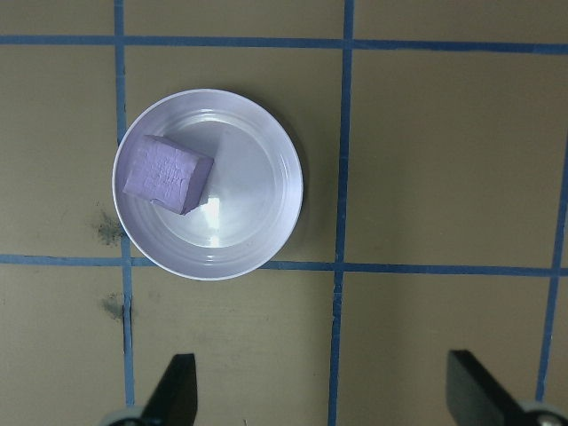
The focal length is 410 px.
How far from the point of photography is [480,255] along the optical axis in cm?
45.7

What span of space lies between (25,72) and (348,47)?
1.141ft

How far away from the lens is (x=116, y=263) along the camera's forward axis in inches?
18.42

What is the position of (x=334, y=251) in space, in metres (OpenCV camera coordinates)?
(0.051, 0.046, 0.460)

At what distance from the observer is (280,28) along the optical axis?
1.407ft

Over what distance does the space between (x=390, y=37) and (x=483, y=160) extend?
164mm

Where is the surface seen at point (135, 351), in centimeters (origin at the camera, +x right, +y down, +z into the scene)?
(-18.1, 16.5, 48.2)

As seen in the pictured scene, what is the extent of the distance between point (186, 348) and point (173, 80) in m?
0.304

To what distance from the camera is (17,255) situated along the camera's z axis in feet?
1.539

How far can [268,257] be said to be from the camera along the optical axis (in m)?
0.437

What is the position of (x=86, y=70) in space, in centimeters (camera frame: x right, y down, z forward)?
(-21.7, -15.0, 43.9)

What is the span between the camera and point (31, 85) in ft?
1.451

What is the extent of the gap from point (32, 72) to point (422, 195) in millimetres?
443

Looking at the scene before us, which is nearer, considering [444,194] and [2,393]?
[444,194]

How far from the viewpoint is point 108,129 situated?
1.468 ft

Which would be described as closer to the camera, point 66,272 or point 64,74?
point 64,74

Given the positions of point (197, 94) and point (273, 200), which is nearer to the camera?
point (197, 94)

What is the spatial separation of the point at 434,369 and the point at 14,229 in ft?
1.668

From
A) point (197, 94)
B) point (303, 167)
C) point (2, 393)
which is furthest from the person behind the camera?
point (2, 393)

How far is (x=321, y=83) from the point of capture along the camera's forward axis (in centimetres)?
43.6

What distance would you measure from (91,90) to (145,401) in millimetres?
364

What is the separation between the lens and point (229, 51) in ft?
1.421

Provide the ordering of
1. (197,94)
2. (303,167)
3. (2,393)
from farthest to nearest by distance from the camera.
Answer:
(2,393)
(303,167)
(197,94)
